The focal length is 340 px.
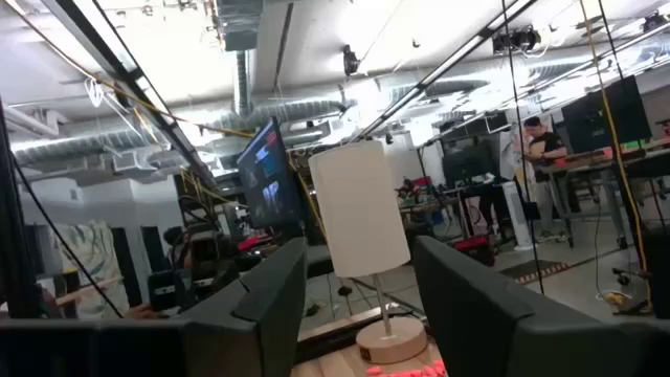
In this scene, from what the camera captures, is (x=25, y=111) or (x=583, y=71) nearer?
(x=25, y=111)

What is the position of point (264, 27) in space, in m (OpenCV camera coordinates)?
(-0.696, -1.664, 3.467)

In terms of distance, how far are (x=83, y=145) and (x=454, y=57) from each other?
4.92 metres

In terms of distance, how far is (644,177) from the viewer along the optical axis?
2.08 metres

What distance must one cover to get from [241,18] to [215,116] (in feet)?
7.05

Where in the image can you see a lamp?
(361, 215)

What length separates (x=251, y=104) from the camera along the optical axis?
485.4 centimetres

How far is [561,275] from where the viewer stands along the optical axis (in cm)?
310.5

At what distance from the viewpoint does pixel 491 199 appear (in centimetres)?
456.5

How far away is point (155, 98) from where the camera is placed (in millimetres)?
3949

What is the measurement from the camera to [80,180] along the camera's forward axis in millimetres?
4841

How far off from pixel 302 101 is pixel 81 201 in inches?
134.26

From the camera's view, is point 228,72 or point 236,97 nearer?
point 228,72

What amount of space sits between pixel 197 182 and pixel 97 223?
4.729 feet

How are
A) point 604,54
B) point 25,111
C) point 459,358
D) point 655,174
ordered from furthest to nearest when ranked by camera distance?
point 604,54, point 25,111, point 655,174, point 459,358

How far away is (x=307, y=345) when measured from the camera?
2.515 feet

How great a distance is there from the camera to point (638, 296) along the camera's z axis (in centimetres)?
233.0

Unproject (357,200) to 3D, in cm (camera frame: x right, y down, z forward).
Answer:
(4.7, 1.9, 63.8)
